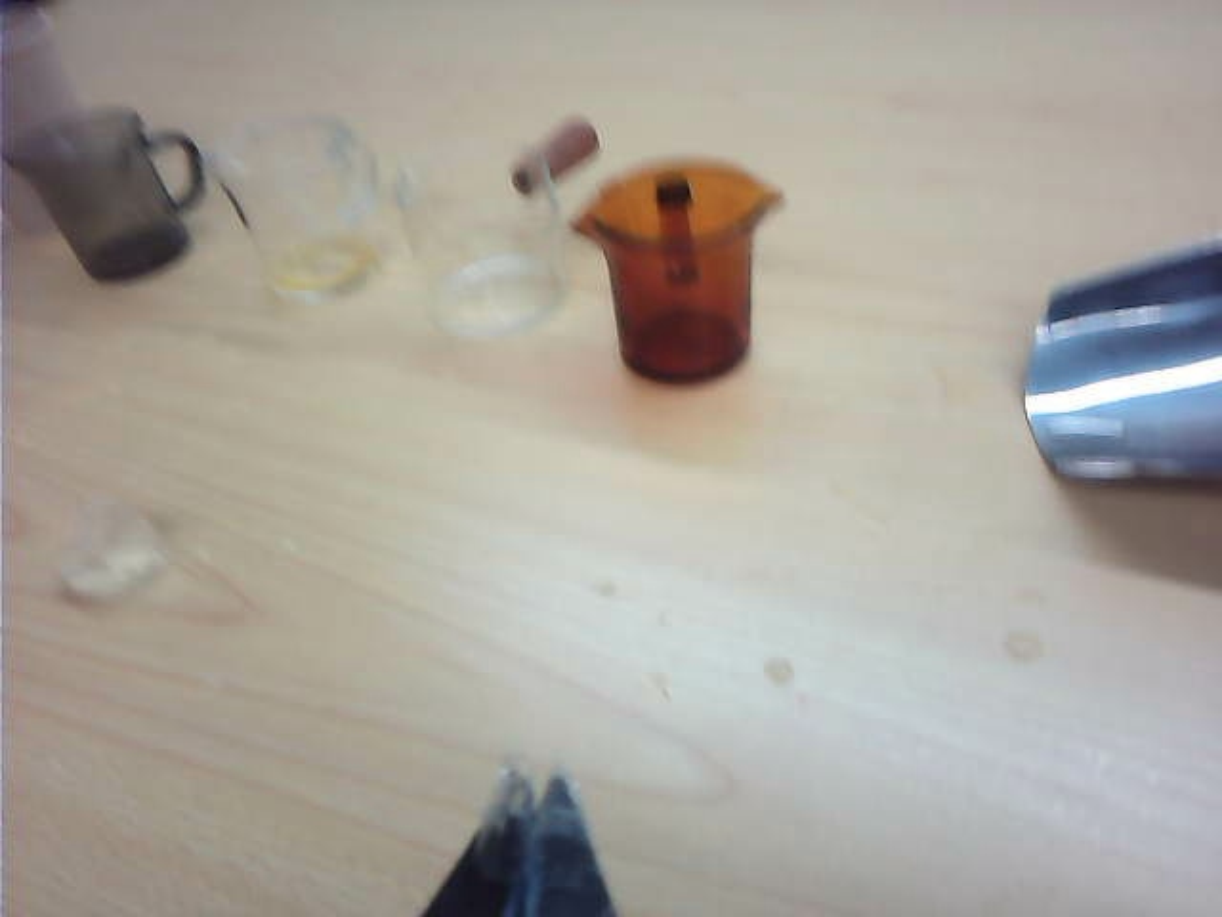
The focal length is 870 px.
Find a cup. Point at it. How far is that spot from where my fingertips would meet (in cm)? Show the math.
Where the fingertips would meet: at (540, 793), depth ≈ 9.6 cm
Cup: at (90, 170), depth ≈ 37.6 cm
Ahead = object depth - fingertip depth = 37.6 - 9.6 = 28.0 cm
Right of the fingertips ≈ -22.1 cm
Down from the fingertips ≈ -16.0 cm
Straight-line distance = √(ahead² + right² + down²) = √(28.0² + (-22.1)² + (-16.0)²) = 39.1 cm
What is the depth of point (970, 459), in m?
0.273
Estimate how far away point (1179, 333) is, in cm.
27.4
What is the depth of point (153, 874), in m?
0.206
